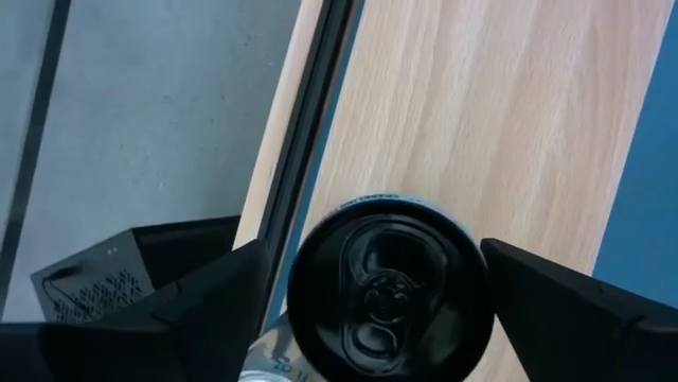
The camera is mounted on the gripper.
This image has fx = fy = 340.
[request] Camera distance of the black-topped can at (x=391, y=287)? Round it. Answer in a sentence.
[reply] It's roughly 4 inches from the lens.
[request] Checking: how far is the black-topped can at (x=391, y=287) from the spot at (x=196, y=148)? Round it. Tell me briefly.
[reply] Looks like 48 inches.
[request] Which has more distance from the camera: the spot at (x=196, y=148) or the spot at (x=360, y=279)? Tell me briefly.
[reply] Looks like the spot at (x=196, y=148).
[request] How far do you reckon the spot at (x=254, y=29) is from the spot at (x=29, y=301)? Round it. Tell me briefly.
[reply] Roughly 53 inches in a straight line.
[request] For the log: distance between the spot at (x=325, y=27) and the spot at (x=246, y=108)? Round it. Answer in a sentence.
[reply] They're about 38 inches apart.
